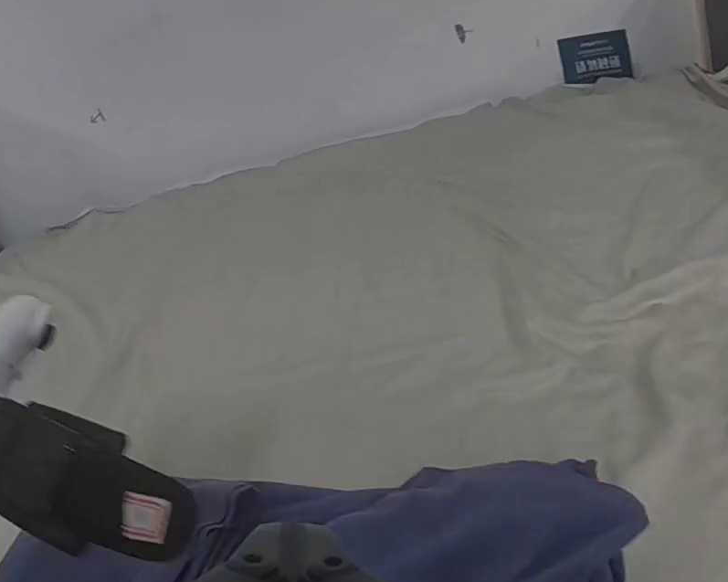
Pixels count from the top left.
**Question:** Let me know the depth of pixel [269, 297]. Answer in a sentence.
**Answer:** The distance between the lens and pixel [269, 297] is 61 centimeters.

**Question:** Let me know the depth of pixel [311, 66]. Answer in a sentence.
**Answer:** The distance between the lens and pixel [311, 66] is 117 centimeters.

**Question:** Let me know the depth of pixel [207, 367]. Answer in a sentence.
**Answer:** The distance between the lens and pixel [207, 367] is 52 centimeters.

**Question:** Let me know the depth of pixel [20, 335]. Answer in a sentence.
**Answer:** The distance between the lens and pixel [20, 335] is 20 centimeters.

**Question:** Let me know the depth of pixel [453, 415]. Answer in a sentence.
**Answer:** The distance between the lens and pixel [453, 415] is 39 centimeters.

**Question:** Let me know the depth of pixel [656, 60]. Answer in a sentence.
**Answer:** The distance between the lens and pixel [656, 60] is 107 centimeters.

